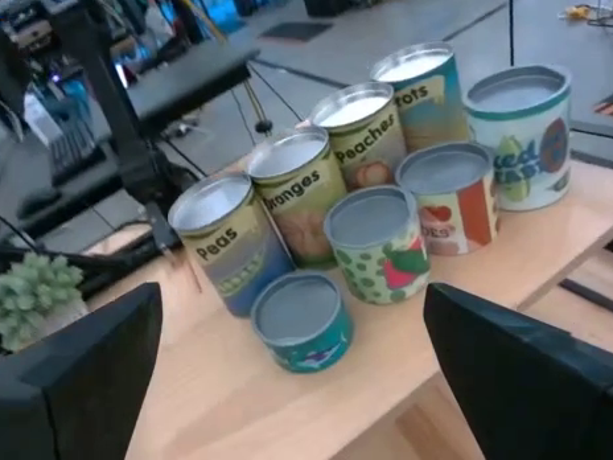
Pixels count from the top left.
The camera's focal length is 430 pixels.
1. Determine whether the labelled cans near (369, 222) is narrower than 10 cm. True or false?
True
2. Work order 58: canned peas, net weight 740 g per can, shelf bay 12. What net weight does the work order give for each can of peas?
The work order gives a net weight of 740 g per can.
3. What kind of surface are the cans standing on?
They are standing on a light wooden tabletop.
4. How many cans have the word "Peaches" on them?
Just one
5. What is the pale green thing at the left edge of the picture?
A succulent-like plant
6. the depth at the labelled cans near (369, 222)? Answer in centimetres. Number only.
29.1
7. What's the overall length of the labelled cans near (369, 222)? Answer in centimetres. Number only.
8.4
